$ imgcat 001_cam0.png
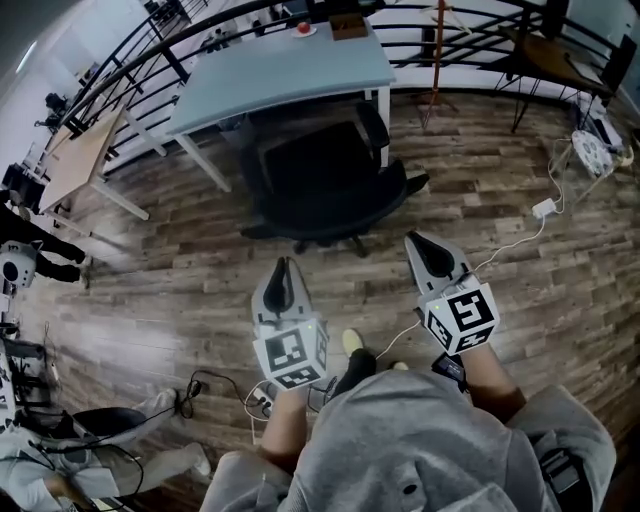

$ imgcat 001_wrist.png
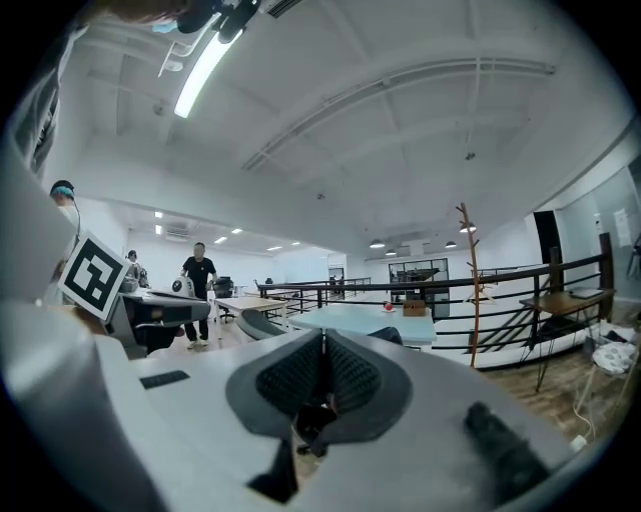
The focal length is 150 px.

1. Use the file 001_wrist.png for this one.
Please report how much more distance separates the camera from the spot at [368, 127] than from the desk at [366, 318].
3 ft
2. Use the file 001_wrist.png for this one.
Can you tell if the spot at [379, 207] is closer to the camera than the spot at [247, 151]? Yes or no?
no
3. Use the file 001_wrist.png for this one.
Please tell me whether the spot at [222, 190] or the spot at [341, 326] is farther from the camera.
the spot at [222, 190]
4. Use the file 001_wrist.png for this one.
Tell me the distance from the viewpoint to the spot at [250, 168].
9 ft
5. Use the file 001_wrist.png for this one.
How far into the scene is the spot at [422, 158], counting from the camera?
9 ft
